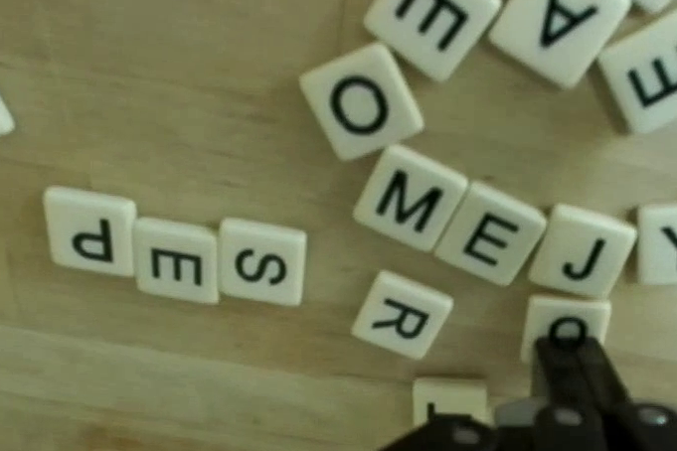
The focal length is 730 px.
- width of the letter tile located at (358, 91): 0.7 inches.
